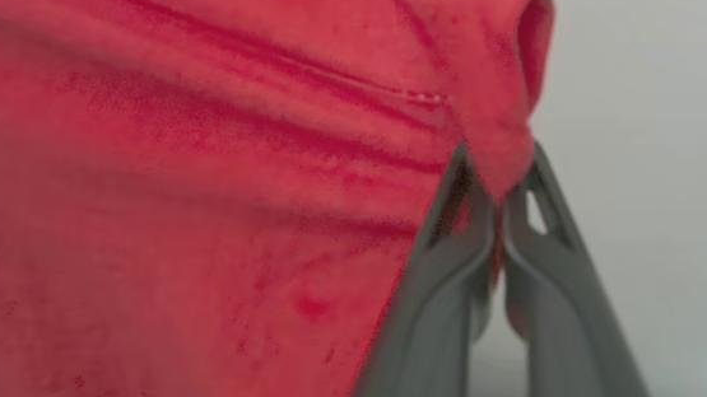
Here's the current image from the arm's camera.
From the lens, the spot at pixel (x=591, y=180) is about 17.2 inches away.
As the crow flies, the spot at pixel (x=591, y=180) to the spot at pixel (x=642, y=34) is 4.7 inches.
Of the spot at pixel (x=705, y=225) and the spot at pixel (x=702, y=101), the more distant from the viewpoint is the spot at pixel (x=705, y=225).
